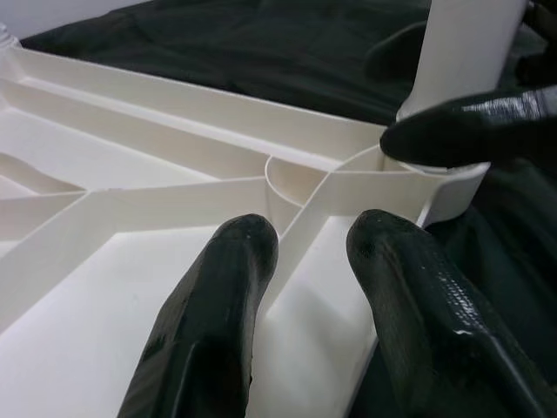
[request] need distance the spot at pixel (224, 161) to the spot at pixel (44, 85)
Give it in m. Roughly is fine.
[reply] Approximately 0.20 m.
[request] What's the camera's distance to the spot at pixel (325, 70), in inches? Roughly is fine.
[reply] Roughly 12 in.
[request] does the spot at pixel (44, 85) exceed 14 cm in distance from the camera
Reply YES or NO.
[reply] YES
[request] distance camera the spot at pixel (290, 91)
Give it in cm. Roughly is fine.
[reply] About 29 cm.
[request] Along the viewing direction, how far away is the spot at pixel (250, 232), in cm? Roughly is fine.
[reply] It's 8 cm away.
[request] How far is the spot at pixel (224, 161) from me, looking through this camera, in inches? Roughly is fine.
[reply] Roughly 9 in from the viewpoint.
